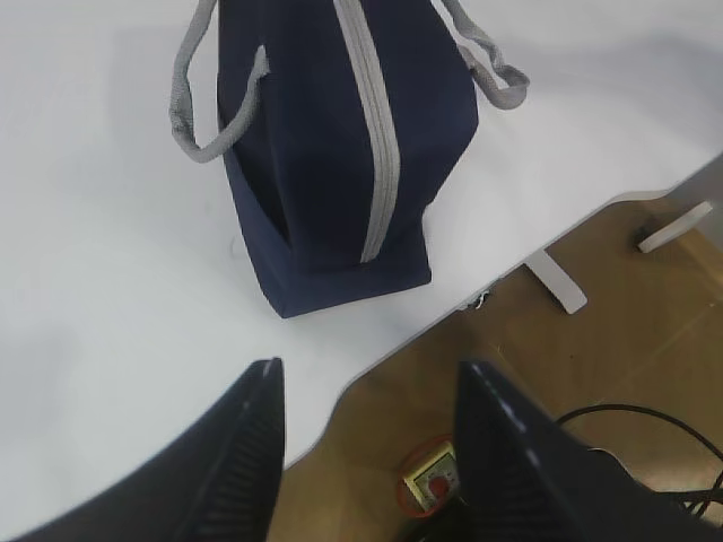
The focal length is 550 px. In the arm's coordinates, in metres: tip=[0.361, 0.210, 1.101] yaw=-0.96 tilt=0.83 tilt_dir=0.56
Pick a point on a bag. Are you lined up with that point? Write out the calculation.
Bag: pixel (347, 102)
Where the gripper would land if lowered straight down: (335, 515)
Offset right in the picture ≈ -0.006 m (measured parallel to the ground, though from here the point appears right of the landing spot)
Offset up in the picture ≈ 0.173 m
Picture right, in the arm's axes = (cos(yaw), sin(yaw)) = (cos(-0.96), sin(-0.96)) = (0.574, -0.819)
Picture up, in the arm's axes = (-sin(yaw), cos(yaw)) = (0.819, 0.574)
Move = offset right × picture right + offset up × picture up = -0.006 × (0.574, -0.819) + 0.173 × (0.819, 0.574) = (0.138, 0.104) m
Target = tip + move = (0.361, 0.210) + (0.138, 0.104) = (0.499, 0.314) m
Length of the move = √(0.138² + 0.104²) = 0.173 m
Lined up (within 0.02 m)? 0.173 ≥ 0.02, so no
